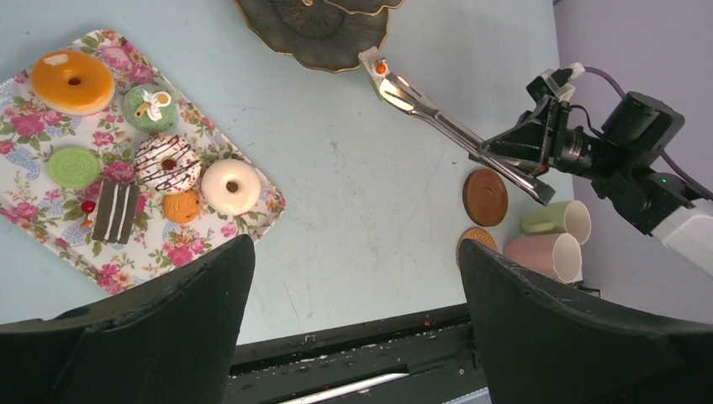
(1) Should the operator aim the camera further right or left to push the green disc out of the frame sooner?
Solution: right
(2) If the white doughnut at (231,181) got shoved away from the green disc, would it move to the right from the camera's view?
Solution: yes
